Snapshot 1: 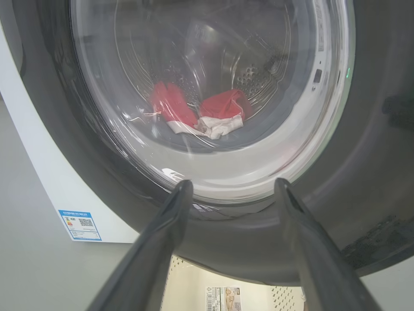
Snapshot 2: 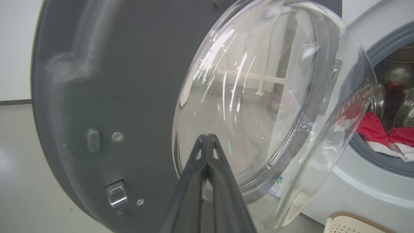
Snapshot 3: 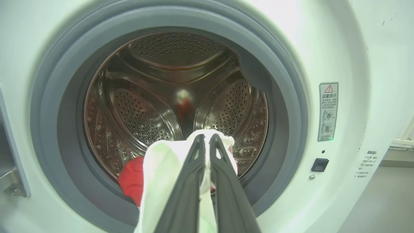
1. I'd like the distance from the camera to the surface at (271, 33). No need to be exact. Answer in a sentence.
In this image, the depth of the surface at (271, 33) is roughly 16 centimetres.
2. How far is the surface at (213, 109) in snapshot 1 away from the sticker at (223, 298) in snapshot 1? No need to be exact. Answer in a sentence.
The distance of the surface at (213, 109) in snapshot 1 from the sticker at (223, 298) in snapshot 1 is about 42 centimetres.
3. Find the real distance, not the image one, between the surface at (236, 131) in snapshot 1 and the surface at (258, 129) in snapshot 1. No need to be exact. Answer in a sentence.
The Euclidean distance from the surface at (236, 131) in snapshot 1 to the surface at (258, 129) in snapshot 1 measures 5 centimetres.
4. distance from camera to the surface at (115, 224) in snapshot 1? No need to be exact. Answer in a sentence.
From where the picture was taken, the surface at (115, 224) in snapshot 1 is about 53 centimetres away.
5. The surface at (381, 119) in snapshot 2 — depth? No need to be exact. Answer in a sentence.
The z-distance from the camera to the surface at (381, 119) in snapshot 2 is 42 centimetres.
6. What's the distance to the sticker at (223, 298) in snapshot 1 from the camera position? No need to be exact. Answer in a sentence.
Measured from the camera, the sticker at (223, 298) in snapshot 1 is 47 centimetres away.
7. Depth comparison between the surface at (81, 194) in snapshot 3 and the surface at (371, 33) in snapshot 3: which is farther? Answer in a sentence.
Of the two, the surface at (81, 194) in snapshot 3 and the surface at (371, 33) in snapshot 3, the farther is the surface at (81, 194) in snapshot 3.
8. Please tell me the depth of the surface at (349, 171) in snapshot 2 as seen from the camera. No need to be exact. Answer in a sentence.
The range from the camera to the surface at (349, 171) in snapshot 2 is 42 centimetres.
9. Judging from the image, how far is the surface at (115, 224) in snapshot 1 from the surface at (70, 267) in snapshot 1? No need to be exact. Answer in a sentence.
The straight-line distance between the surface at (115, 224) in snapshot 1 and the surface at (70, 267) in snapshot 1 is 15 centimetres.
